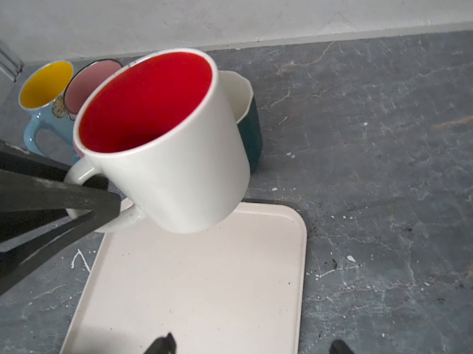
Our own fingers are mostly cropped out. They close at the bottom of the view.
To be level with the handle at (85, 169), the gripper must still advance 8.1 centimeters.
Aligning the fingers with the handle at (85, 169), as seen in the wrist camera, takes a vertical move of 3.0 centimeters up.
